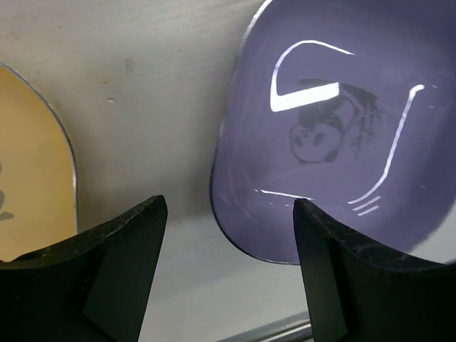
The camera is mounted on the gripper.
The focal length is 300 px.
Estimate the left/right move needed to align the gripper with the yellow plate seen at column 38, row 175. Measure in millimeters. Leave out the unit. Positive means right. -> -100
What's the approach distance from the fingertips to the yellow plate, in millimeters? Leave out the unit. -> 14
